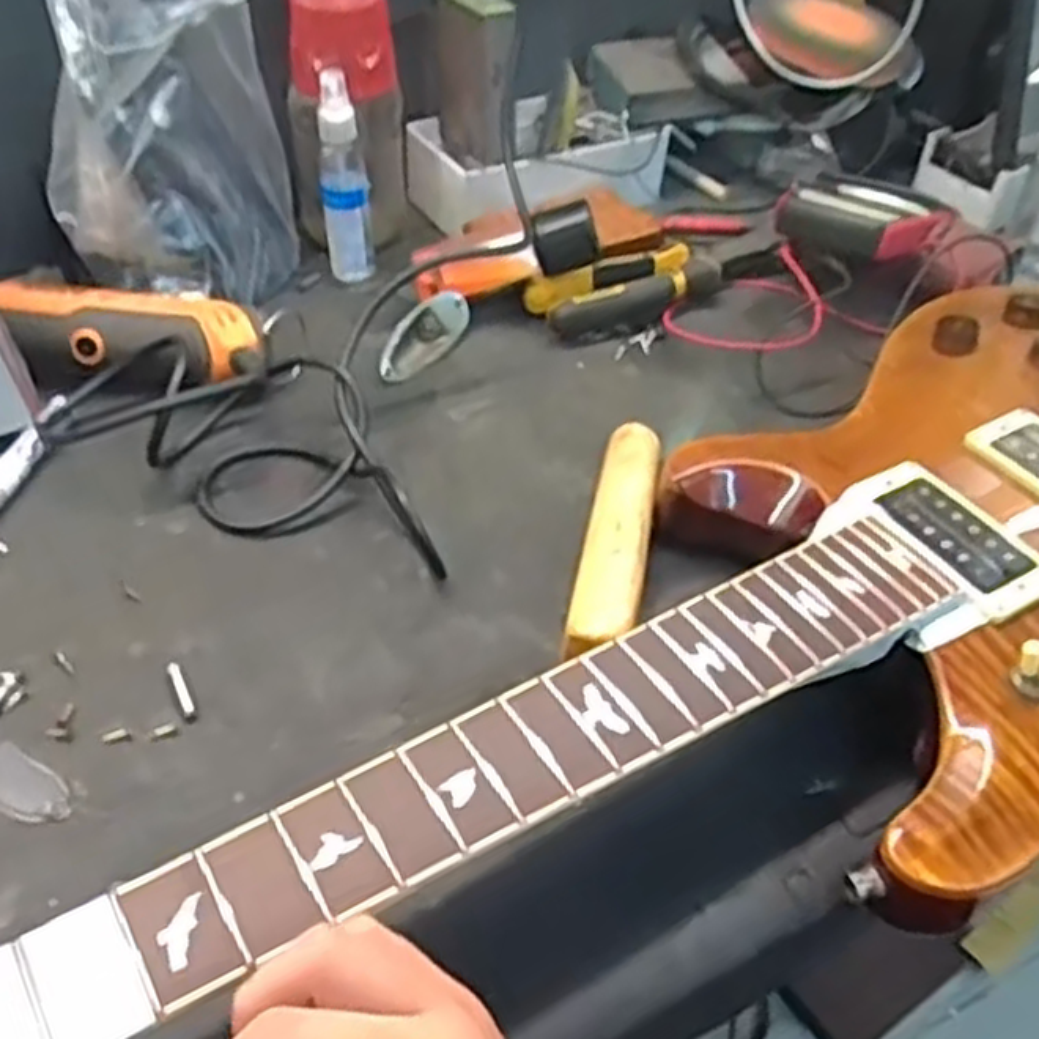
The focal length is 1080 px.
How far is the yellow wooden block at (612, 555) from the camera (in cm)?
53.9
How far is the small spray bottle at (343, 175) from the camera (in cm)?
69.5
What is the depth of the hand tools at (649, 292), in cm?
72.8
